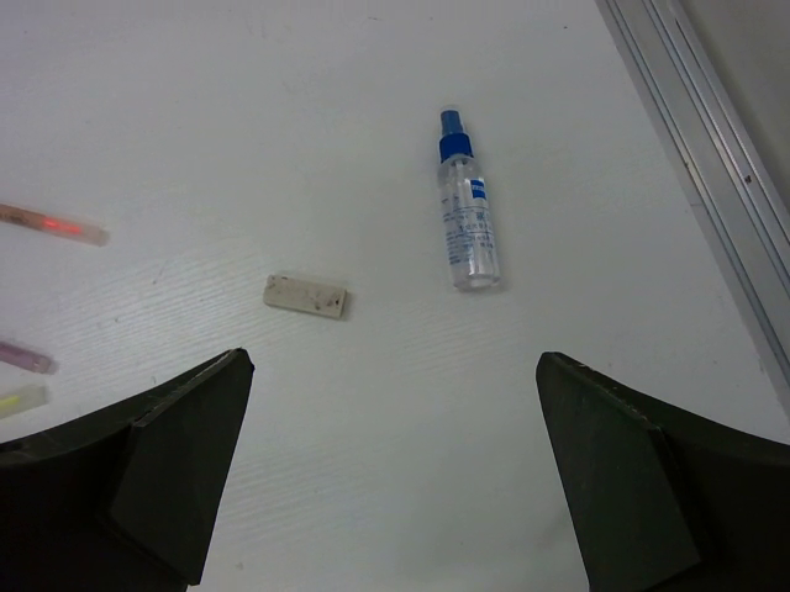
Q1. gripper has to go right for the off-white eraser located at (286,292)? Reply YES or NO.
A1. NO

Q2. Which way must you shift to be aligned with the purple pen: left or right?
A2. left

